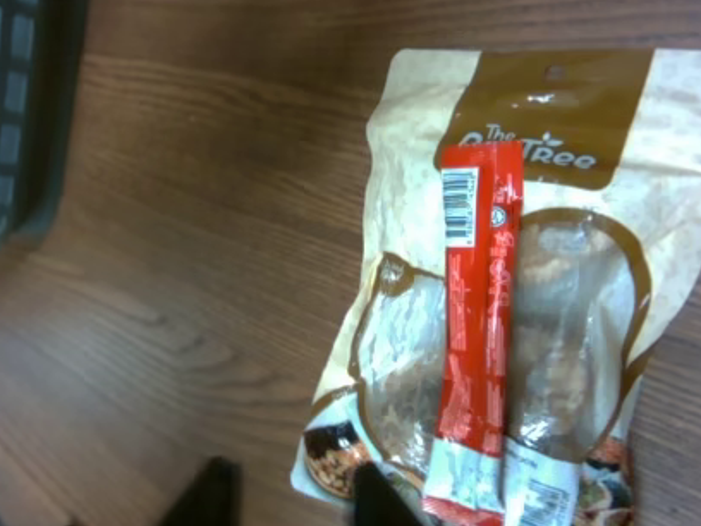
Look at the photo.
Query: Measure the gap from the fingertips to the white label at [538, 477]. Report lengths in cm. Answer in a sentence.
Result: The gap from the gripper tips to the white label at [538, 477] is around 15.9 cm.
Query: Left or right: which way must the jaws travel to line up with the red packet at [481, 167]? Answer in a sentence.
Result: The side of the gripper that the red packet at [481, 167] is on is the right.
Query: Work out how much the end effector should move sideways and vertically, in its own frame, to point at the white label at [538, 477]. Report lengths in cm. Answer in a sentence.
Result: It's 9.3 cm to the right and 8.8 cm down in the gripper's frame.
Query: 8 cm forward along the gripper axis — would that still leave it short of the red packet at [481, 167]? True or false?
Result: True
